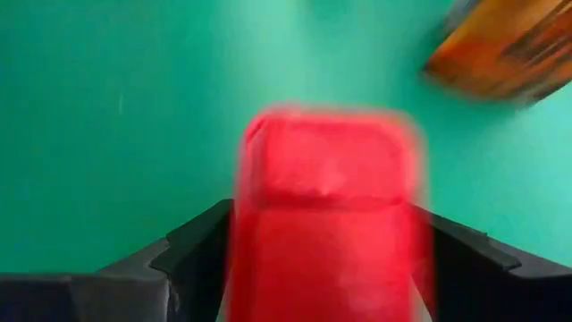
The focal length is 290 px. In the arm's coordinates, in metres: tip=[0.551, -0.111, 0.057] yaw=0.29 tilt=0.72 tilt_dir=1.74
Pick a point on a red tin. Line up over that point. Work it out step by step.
Red tin: at (328, 210)
Spot straight below the gripper: (317, 212)
Offset right in the image ≈ -0.004 m
Offset up in the image ≈ -0.006 m
Image right, in the arm's axes = (cos(yaw), sin(yaw)) = (cos(0.29), sin(0.29)) = (0.958, 0.286)
Image up, in the arm's axes = (-sin(yaw), cos(yaw)) = (-0.286, 0.958)
Move = offset right × image right + offset up × image up = -0.004 × (0.958, 0.286) + (-0.006) × (-0.286, 0.958) = (-0.002, -0.007) m
Target = tip + move = (0.551, -0.111) + (-0.002, -0.007) = (0.549, -0.118) m
Distance to move = √((-0.002)² + (-0.007)²) = 0.007 m
Lined up already (within 0.02 m)? 0.007 < 0.02, so yes
